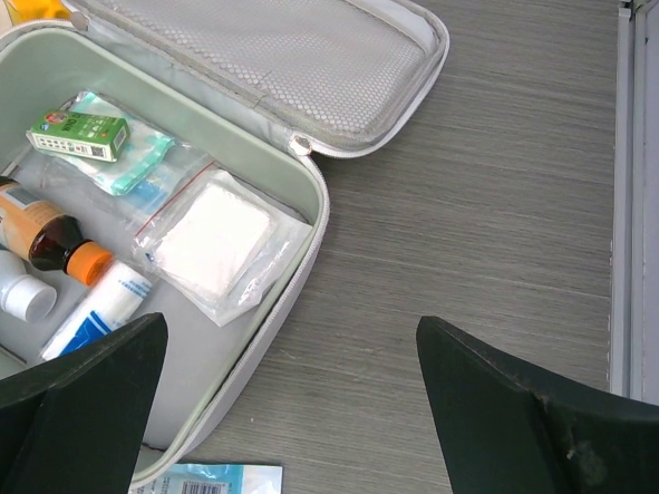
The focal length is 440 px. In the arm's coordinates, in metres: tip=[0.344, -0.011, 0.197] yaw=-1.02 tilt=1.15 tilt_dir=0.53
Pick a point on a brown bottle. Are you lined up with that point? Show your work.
Brown bottle: pixel (28, 225)
Spot straight below the gripper: (285, 364)
Gap right in the picture ≈ -0.174 m
Gap up in the picture ≈ 0.087 m
Picture right, in the arm's axes = (cos(yaw), sin(yaw)) = (cos(-1.02), sin(-1.02)) = (0.523, -0.852)
Picture up, in the arm's axes = (-sin(yaw), cos(yaw)) = (0.852, 0.523)
Move = gap right × picture right + gap up × picture up = -0.174 × (0.523, -0.852) + 0.087 × (0.852, 0.523) = (-0.017, 0.194) m
Goal = tip + move = (0.344, -0.011) + (-0.017, 0.194) = (0.327, 0.183) m
Distance to move = √((-0.017)² + 0.194²) = 0.195 m
Lined up (within 0.02 m)? 0.195 ≥ 0.02, so no
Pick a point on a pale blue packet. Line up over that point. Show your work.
Pale blue packet: pixel (147, 147)
Spot straight below the gripper: (285, 364)
Gap right in the picture ≈ -0.106 m
Gap up in the picture ≈ 0.160 m
Picture right, in the arm's axes = (cos(yaw), sin(yaw)) = (cos(-1.02), sin(-1.02)) = (0.523, -0.852)
Picture up, in the arm's axes = (-sin(yaw), cos(yaw)) = (0.852, 0.523)
Move = gap right × picture right + gap up × picture up = -0.106 × (0.523, -0.852) + 0.160 × (0.852, 0.523) = (0.081, 0.174) m
Goal = tip + move = (0.344, -0.011) + (0.081, 0.174) = (0.425, 0.163) m
Distance to move = √(0.081² + 0.174²) = 0.192 m
Lined up already (within 0.02 m)? 0.192 ≥ 0.02, so no
